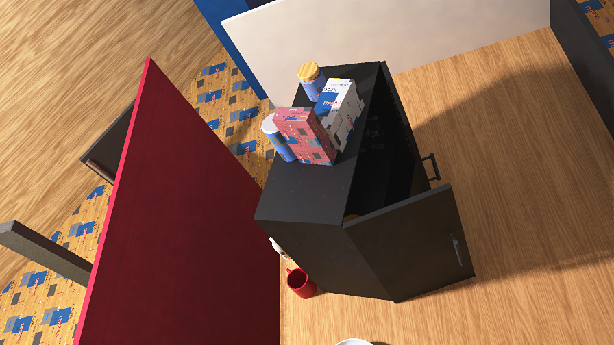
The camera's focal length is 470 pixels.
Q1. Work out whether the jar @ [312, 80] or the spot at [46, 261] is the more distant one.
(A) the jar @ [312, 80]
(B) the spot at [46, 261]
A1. B

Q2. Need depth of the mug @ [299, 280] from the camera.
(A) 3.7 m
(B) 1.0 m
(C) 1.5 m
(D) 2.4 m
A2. C

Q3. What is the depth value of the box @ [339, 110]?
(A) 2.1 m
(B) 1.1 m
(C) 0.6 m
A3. B

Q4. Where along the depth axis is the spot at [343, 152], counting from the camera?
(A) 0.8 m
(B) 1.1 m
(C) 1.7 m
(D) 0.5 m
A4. B

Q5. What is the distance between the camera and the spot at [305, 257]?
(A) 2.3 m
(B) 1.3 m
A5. B

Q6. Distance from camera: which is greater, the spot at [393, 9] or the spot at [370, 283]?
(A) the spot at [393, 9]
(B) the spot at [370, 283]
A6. A

